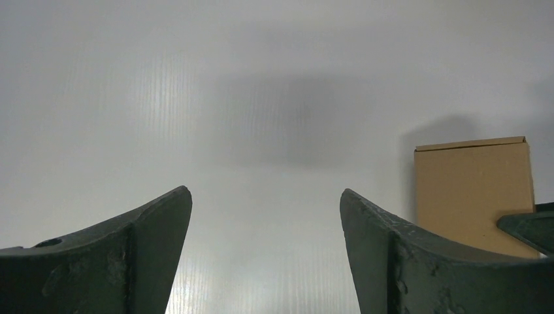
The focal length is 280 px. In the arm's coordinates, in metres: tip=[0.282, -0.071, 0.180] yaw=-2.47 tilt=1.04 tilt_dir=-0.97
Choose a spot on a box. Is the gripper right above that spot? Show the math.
Box: pixel (473, 179)
Where the gripper would land: (251, 196)
Error right in the image ≈ 0.209 m
Error up in the image ≈ 0.018 m
Image right, in the arm's axes = (cos(yaw), sin(yaw)) = (cos(-2.47), sin(-2.47)) = (-0.783, -0.622)
Image up, in the arm's axes = (-sin(yaw), cos(yaw)) = (0.622, -0.783)
Move = error right × image right + error up × image up = 0.209 × (-0.783, -0.622) + 0.018 × (0.622, -0.783) = (-0.152, -0.144) m
Target = tip + move = (0.282, -0.071) + (-0.152, -0.144) = (0.130, -0.215) m
Length of the move = √((-0.152)² + (-0.144)²) = 0.209 m
Lined up (within 0.02 m)? 0.209 ≥ 0.02, so no
